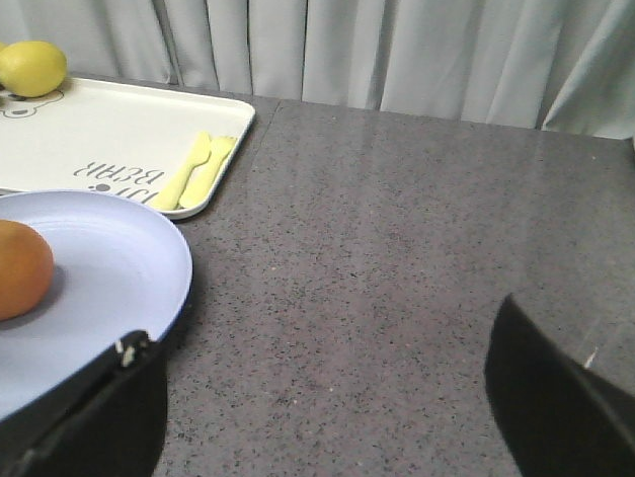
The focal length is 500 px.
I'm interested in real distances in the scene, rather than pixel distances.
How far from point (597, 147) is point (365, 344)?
0.494m

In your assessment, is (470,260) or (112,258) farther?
(470,260)

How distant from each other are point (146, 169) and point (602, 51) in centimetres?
57.0

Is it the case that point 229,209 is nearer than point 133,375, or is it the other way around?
point 133,375

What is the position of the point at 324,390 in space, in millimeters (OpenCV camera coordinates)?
(5, 100, 332)

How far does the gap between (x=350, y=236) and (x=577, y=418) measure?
15.25 inches

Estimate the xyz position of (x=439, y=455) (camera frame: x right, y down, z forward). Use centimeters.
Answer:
(7.2, 12.9, 30.4)

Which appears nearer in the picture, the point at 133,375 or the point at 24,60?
the point at 133,375

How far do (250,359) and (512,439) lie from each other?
0.851 ft

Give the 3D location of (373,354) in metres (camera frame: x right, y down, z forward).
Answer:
(0.040, 0.083, 0.359)

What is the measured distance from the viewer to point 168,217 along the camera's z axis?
1.483 ft

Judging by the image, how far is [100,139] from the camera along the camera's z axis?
56.1 centimetres

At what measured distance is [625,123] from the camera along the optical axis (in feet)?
2.274

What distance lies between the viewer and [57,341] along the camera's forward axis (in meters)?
0.342

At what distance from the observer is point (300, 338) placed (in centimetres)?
36.4

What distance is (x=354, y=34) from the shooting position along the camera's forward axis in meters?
0.652

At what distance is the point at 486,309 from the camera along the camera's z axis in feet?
1.331

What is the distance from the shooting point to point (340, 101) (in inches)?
27.95

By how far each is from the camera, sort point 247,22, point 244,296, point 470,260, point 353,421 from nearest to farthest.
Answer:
point 353,421 < point 244,296 < point 470,260 < point 247,22

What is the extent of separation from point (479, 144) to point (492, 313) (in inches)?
12.22

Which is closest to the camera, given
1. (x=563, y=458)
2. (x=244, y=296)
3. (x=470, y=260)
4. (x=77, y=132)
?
(x=563, y=458)

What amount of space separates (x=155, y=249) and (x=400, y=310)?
0.665 feet

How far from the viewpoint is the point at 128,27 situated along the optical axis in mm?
679
